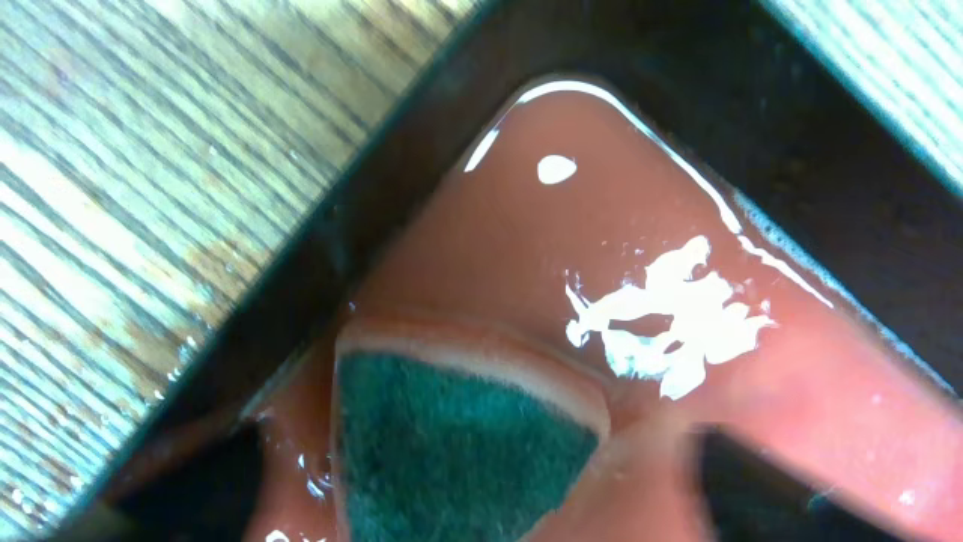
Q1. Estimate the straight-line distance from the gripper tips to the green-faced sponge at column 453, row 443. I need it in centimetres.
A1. roughly 0.5 cm

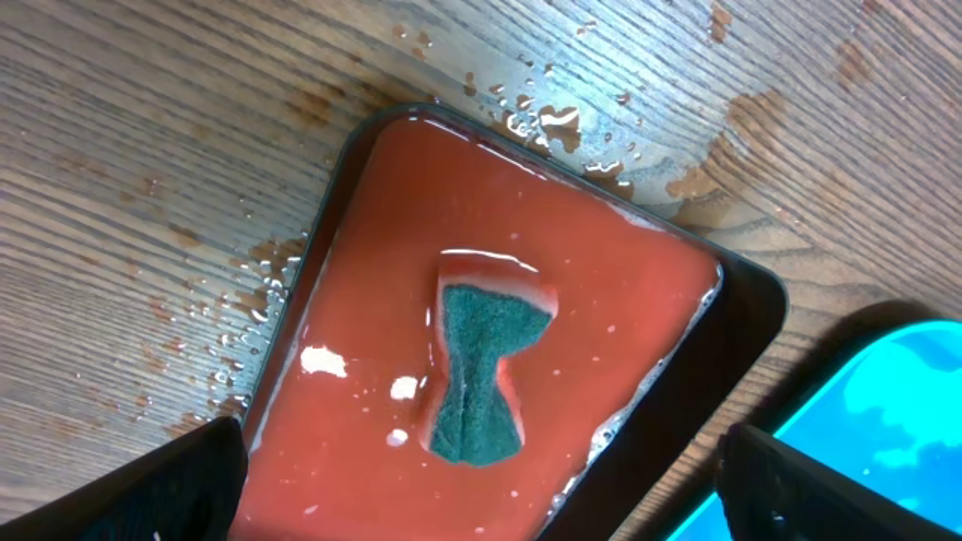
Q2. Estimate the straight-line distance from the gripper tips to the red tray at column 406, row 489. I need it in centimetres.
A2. roughly 19.4 cm

